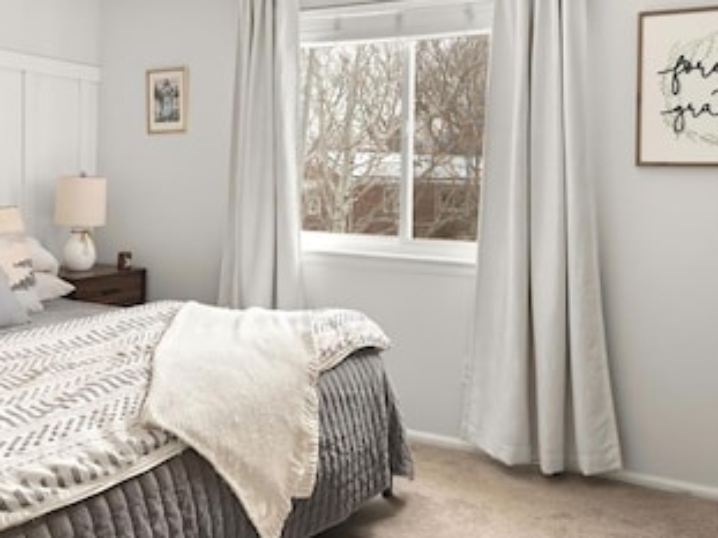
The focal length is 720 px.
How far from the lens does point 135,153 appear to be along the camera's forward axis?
421 centimetres

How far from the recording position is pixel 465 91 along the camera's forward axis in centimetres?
346

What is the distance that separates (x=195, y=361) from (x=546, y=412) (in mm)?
1655

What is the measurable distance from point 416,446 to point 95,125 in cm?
264

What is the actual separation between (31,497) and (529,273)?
2.27 metres

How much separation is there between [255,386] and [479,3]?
2.20 meters

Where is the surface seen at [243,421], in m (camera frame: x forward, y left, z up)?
(1.93, 0.30, -0.40)

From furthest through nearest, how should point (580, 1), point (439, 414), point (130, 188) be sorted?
point (130, 188) → point (439, 414) → point (580, 1)

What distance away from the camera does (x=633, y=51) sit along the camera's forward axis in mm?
3000

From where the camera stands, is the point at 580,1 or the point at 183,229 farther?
the point at 183,229

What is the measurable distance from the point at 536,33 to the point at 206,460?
7.38 ft

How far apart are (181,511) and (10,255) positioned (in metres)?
1.88

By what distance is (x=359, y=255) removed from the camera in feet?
12.0

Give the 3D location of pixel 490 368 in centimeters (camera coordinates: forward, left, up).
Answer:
(326, -58, -43)

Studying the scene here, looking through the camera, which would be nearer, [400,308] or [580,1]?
[580,1]

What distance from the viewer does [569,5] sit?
301 centimetres

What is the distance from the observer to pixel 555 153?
10.0ft

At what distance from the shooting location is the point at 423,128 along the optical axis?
358cm

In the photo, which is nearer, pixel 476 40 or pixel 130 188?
pixel 476 40

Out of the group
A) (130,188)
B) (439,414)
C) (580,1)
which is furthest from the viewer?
(130,188)

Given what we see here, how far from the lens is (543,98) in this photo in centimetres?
306

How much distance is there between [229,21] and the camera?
385 cm

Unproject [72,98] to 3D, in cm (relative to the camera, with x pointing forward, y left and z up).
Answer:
(410, 166, 100)
